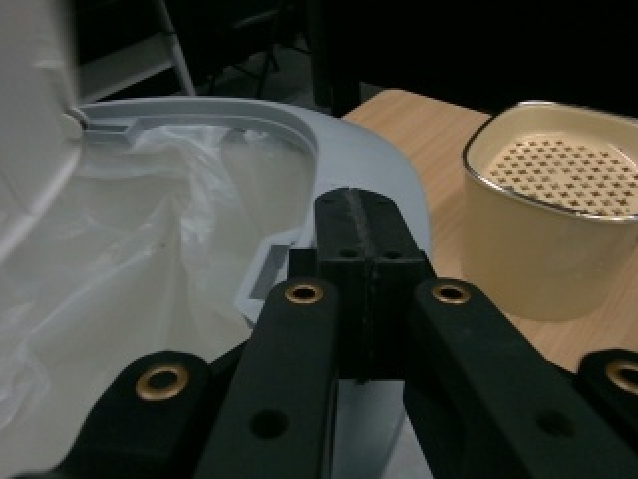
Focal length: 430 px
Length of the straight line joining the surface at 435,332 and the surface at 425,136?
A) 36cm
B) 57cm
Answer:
B) 57cm
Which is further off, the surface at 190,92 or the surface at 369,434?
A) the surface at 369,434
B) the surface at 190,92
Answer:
B) the surface at 190,92
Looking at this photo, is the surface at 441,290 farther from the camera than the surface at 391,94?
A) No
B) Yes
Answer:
A) No
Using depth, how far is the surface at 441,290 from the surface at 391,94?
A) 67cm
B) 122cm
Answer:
A) 67cm
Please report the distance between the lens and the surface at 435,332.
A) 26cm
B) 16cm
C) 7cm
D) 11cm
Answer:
C) 7cm
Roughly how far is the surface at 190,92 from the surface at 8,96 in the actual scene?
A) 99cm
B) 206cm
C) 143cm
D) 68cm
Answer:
B) 206cm
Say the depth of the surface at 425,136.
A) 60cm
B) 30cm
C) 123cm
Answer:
A) 60cm
